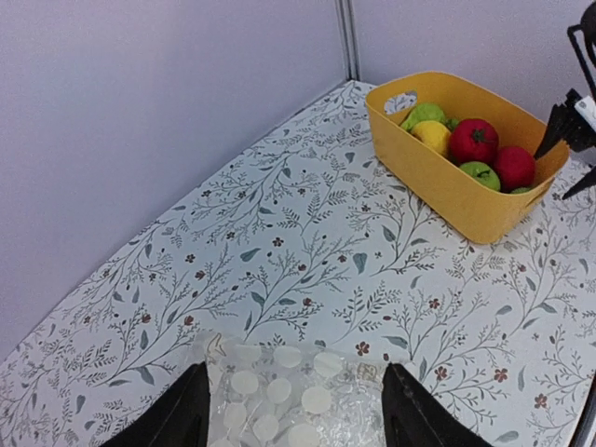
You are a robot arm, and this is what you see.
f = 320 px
How far back from the lens is the point at (404, 70)?
70.5 cm
What margin of depth does the point at (117, 196) have over the point at (188, 394)?
42.1 cm
Taking depth into account, what's the distance between the point at (117, 196) and the point at (188, 394)?
51.3 cm
What is the depth value of the yellow bin at (447, 191)?
37.9 cm
How far away from the viewer does the point at (332, 248) sit?
44.1 cm
How far from the camera would you say the point at (391, 117) is?
53.6 cm
depth from camera for the point at (113, 28)
36.4 cm
